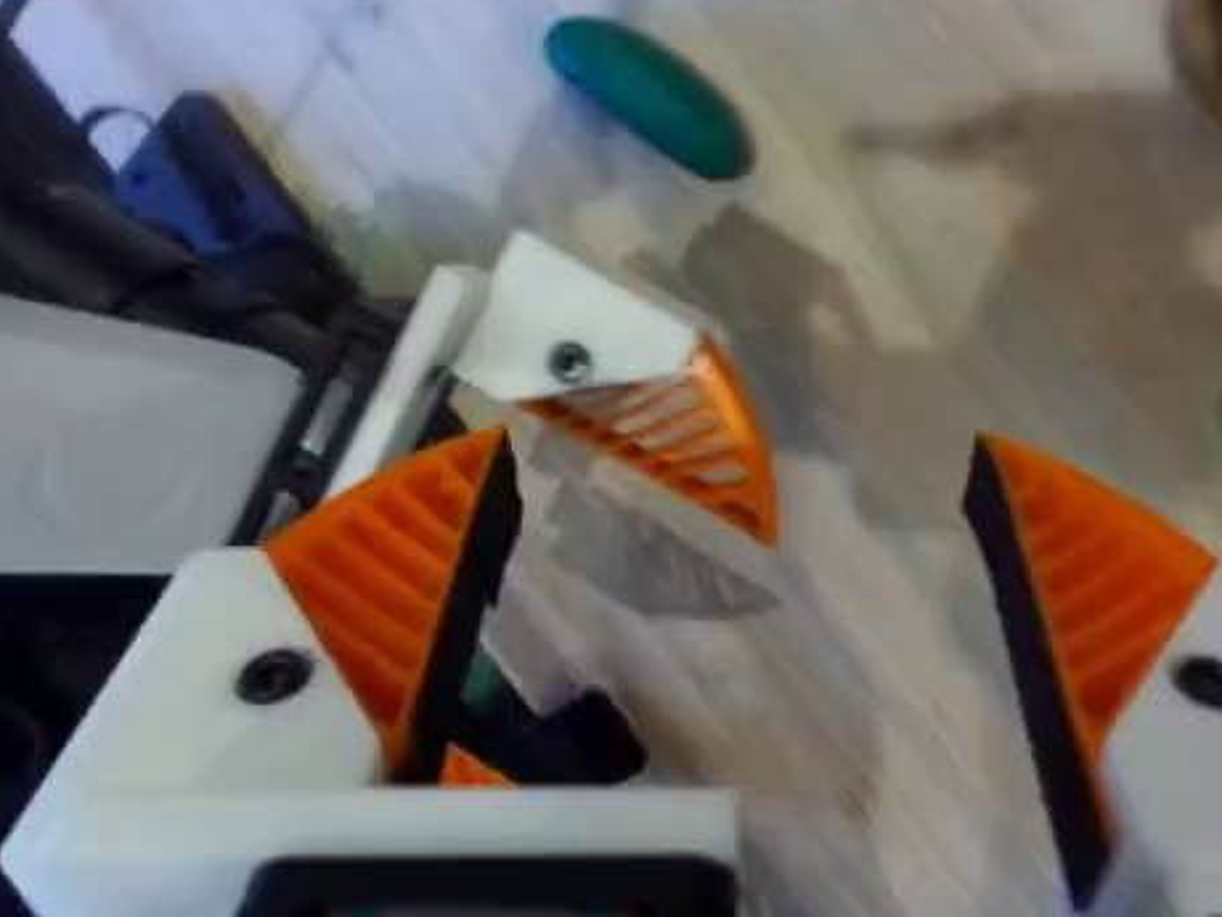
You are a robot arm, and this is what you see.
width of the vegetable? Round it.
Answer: 0.03 m
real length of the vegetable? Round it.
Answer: 0.09 m
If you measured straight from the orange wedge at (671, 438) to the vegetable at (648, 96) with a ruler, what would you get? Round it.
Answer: 0.16 m
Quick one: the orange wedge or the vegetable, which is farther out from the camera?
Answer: the vegetable
